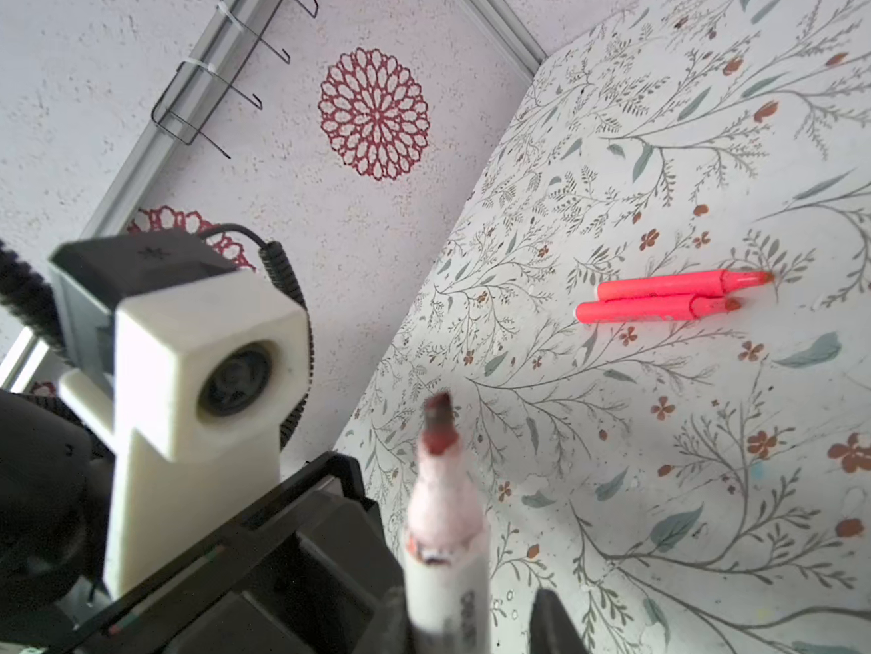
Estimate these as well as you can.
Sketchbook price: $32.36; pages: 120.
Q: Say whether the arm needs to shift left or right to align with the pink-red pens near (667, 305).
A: right
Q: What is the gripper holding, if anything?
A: A white marker with a dark red tip
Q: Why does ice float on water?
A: Ice floats because it is less dense than liquid water.
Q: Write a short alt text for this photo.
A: A robot gripper with a white-housed camera beside it works above a floral-patterned surface with bright markers lying on it.
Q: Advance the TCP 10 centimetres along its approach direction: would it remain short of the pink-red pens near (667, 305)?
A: yes
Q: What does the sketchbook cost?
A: $32.36
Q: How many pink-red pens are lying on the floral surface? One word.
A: Two
